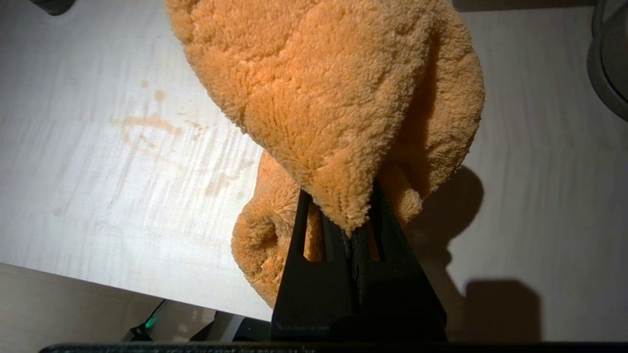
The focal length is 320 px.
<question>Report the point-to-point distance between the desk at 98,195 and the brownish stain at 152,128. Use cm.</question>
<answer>Just about 10.9 cm.</answer>
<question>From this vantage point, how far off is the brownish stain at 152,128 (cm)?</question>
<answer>40.4 cm or so.</answer>
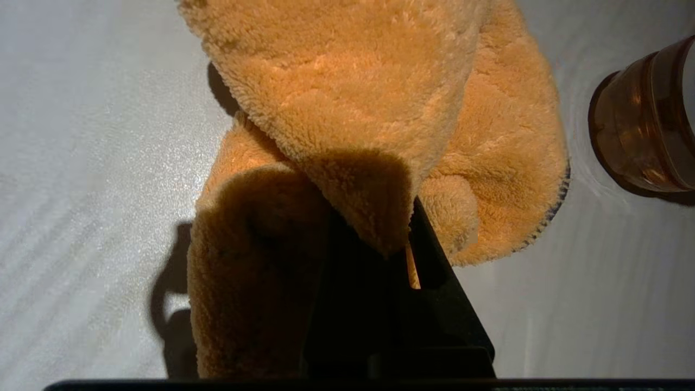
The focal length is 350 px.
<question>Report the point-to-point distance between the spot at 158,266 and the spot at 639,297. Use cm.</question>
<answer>Just about 21.7 cm.</answer>
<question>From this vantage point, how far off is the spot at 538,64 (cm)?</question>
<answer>12.7 cm or so.</answer>
